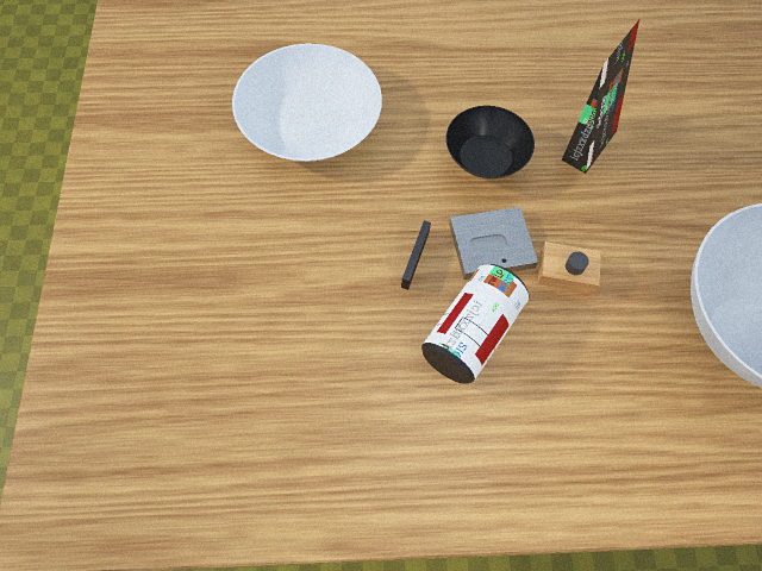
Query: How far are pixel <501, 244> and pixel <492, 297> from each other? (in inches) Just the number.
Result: 4
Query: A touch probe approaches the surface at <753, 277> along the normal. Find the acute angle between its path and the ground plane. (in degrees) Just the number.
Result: 38
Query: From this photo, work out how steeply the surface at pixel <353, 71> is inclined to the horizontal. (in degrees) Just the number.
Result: 51
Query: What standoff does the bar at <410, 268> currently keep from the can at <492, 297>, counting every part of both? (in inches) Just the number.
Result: 2
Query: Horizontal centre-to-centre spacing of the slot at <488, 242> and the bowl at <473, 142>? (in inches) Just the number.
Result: 5
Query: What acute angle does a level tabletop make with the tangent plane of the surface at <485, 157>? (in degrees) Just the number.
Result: 0
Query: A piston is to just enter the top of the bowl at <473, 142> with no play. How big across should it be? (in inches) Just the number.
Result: 4
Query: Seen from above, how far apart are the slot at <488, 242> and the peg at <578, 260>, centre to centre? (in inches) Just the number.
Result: 4
